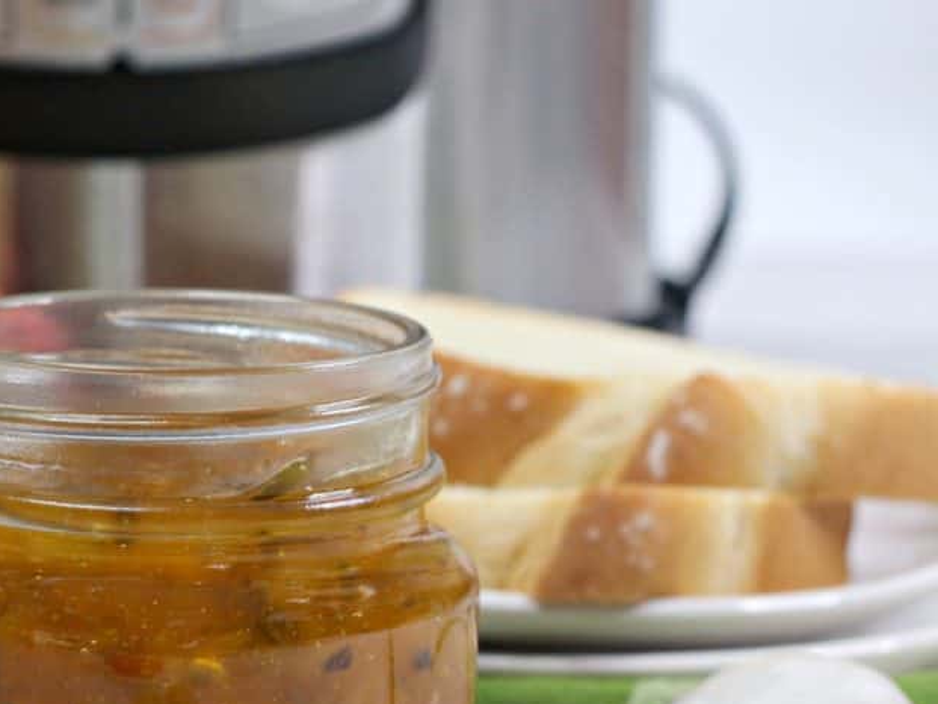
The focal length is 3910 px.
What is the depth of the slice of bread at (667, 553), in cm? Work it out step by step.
Edge pixels: (432, 519), (851, 519)
Actual size ≈ 6.4 cm
Size in pixels = 851 − 432 = 419 px
Depth = focal length × actual size ÷ size in pixels = 3910 × 6.4 ÷ 419 = 59.7 cm
